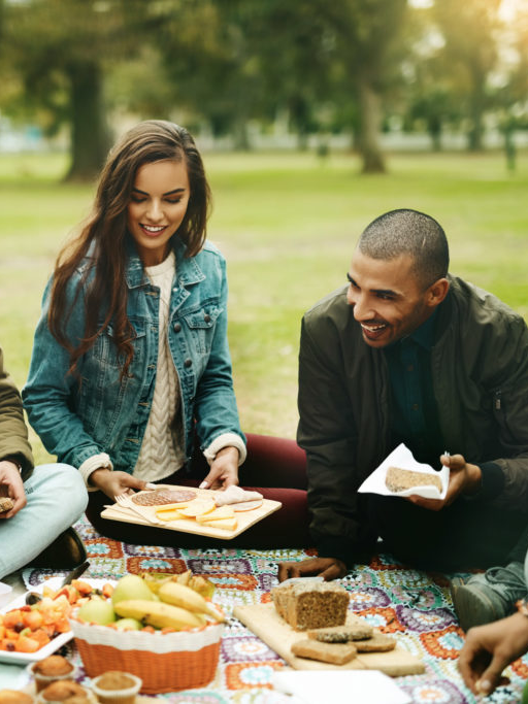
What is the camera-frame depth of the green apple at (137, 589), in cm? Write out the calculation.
Opposite edges: (111, 598), (156, 595)
Actual size across the line of sight ≈ 14.1 cm
Size in the image = √((156 - 111)² + (598 - 595)²) = 45 px
Focal length ≈ 1000 px
Depth = focal length × actual size / size in the image = 1000 × 14.1 / 45 = 313.3 cm
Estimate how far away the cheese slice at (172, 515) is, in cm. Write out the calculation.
Opposite edges: (156, 518), (186, 515)
Actual size across the line of sight ≈ 11.1 cm
Size in the image = √((186 - 156)² + (518 - 515)²) = 30 px
Depth = focal length × actual size / size in the image = 1000 × 11.1 / 30 = 370.0 cm
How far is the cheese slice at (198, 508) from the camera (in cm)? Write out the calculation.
Opposite edges: (181, 514), (214, 501)
Actual size across the line of sight ≈ 13.4 cm
Size in the image = √((214 - 181)² + (514 - 501)²) = 35 px
Depth = focal length × actual size / size in the image = 1000 × 13.4 / 35 = 382.9 cm
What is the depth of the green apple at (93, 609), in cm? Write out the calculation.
Opposite edges: (76, 614), (115, 614)
Actual size across the line of sight ≈ 12.2 cm
Size in the image = 115 - 76 = 39 px
Depth = focal length × actual size / size in the image = 1000 × 12.2 / 39 = 312.8 cm
